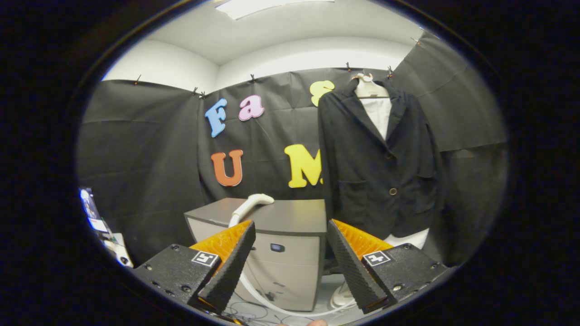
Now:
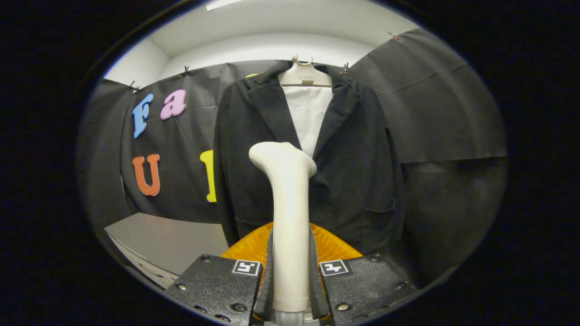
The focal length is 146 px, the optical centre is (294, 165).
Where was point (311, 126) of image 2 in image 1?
[381, 124]
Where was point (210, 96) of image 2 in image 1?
[284, 100]
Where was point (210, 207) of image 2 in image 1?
[291, 192]
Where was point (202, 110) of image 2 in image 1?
[280, 113]
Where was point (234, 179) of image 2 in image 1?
[341, 157]
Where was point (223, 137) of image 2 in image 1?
[328, 131]
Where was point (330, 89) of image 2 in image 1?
[389, 99]
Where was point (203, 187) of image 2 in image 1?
[286, 175]
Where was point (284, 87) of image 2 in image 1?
[361, 99]
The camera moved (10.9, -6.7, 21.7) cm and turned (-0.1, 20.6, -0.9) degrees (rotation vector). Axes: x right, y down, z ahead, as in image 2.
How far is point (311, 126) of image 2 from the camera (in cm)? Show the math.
Same point in image 1: (381, 124)
Lens distortion: too large to triangulate
Depth ≈ 29.6 cm
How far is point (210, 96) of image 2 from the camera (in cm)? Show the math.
Same point in image 1: (284, 100)
Lens distortion: too large to triangulate
Depth ≈ 67.2 cm
